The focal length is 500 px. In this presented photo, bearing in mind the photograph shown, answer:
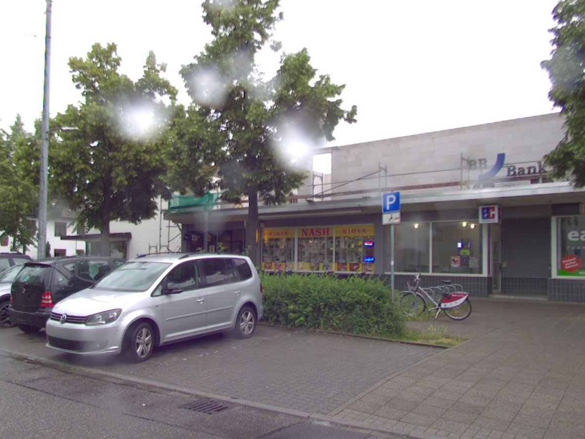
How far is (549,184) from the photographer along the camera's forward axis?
17.2 metres

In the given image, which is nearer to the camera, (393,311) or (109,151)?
(393,311)

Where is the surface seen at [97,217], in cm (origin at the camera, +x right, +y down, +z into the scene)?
(-941, -12, 2303)

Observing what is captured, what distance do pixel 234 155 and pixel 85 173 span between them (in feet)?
23.6

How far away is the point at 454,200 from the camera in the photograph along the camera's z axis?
18.8 meters

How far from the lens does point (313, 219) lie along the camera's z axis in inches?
925

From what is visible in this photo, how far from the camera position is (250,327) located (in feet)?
31.4

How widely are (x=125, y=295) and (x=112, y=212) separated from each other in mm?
16262

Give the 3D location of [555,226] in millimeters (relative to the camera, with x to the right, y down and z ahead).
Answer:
(8955, 257, 18444)

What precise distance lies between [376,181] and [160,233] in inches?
715

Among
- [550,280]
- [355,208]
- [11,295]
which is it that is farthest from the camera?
[355,208]

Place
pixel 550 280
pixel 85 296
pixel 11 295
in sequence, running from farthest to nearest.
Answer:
pixel 550 280, pixel 11 295, pixel 85 296

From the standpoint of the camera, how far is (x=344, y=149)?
73.8 feet

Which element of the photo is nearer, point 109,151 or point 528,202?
point 528,202

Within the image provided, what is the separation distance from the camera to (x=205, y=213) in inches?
991

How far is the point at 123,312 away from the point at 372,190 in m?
15.0

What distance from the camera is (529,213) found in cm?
1875

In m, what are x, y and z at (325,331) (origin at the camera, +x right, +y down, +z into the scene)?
(0.67, 2.25, 10.29)

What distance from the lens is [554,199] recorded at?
58.1 feet

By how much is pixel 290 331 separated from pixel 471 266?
11.2 metres

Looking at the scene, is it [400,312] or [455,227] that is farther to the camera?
[455,227]

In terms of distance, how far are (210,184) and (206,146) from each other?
12.2 ft

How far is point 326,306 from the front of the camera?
10.6m
